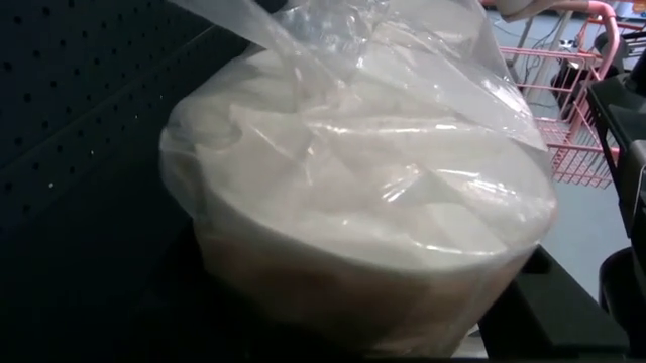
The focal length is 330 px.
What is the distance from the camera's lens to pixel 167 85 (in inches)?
16.51

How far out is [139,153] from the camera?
0.36m

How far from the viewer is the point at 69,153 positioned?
1.018 feet

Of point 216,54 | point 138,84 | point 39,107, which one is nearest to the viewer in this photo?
point 39,107

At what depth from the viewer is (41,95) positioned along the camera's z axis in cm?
28.4

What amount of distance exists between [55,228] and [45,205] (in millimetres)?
27

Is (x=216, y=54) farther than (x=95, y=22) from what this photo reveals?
Yes

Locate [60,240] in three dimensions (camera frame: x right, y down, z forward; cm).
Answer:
(-21.7, 4.4, 27.6)

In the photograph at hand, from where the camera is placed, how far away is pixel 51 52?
287 millimetres

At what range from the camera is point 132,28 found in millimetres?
362

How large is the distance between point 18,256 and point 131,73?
8.34 inches

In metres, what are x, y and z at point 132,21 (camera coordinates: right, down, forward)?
(-0.205, -0.180, 0.361)

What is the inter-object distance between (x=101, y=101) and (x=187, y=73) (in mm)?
141

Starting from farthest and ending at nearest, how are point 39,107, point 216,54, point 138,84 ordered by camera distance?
point 216,54 > point 138,84 > point 39,107

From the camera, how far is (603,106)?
511 millimetres

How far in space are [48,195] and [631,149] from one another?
65.2 centimetres

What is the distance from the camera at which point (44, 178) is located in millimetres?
291

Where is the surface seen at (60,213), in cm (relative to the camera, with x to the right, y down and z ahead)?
(-22.9, 2.3, 29.2)

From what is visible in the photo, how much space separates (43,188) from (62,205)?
2.0 cm

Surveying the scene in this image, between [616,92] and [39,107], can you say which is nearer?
[39,107]

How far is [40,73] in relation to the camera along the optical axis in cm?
28.1

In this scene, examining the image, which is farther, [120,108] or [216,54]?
[216,54]

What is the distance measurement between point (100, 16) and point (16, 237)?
21.7cm
